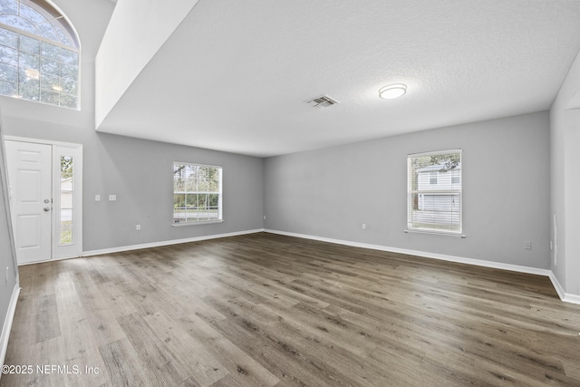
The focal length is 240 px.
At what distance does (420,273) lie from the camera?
3.49 metres

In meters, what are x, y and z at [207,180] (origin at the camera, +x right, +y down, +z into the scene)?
(-2.19, -0.34, 6.30)

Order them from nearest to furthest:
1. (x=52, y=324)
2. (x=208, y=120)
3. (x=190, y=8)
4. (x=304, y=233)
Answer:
(x=190, y=8), (x=52, y=324), (x=208, y=120), (x=304, y=233)

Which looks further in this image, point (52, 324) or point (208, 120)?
point (208, 120)

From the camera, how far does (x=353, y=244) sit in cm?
544

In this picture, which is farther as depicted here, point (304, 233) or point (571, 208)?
point (304, 233)

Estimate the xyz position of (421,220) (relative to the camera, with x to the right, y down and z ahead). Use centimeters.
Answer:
(253, 52, 453)

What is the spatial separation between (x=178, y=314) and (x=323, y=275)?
192 cm

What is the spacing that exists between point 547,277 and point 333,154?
13.8 feet

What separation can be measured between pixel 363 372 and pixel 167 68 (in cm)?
301

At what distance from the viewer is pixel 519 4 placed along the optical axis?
5.04 ft

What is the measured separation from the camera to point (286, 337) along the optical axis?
6.25ft

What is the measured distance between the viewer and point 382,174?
16.4 ft

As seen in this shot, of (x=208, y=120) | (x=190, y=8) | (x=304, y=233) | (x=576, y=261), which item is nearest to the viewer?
(x=190, y=8)

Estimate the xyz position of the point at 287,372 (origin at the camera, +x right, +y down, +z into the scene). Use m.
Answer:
(-0.01, 1.16, 1.53)

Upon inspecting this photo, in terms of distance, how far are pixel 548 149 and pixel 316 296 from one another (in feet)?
13.0

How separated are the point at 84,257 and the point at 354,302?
4733mm

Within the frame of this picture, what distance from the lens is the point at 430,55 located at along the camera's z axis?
2.09 meters

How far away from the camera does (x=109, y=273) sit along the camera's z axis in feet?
11.3

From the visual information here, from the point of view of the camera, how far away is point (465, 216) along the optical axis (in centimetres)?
404

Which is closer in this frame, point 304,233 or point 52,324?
point 52,324

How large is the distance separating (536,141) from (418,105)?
1948 mm

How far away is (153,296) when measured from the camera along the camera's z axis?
8.75ft
